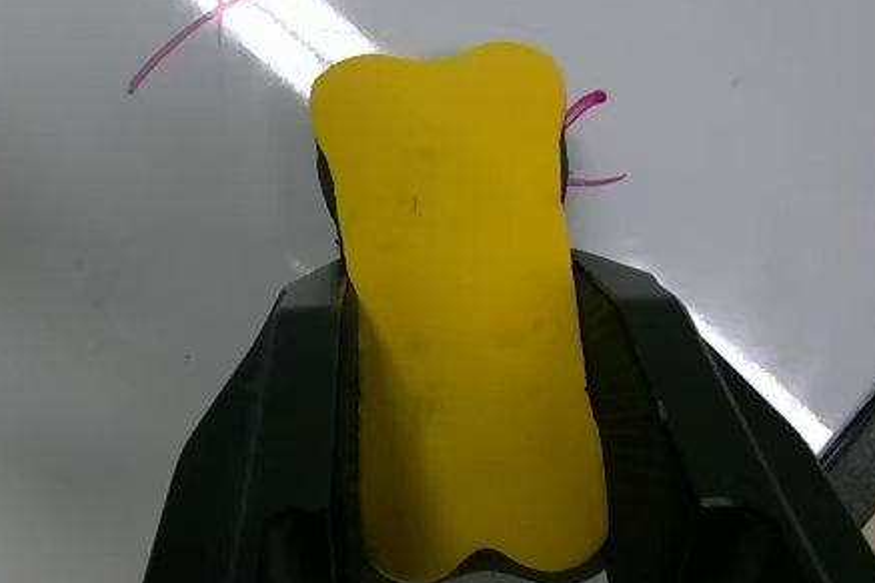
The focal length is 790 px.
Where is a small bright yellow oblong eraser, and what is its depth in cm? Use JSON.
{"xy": [457, 319], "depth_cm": 8.8}
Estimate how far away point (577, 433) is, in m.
0.083
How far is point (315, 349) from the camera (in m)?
0.076
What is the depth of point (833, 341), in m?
0.117
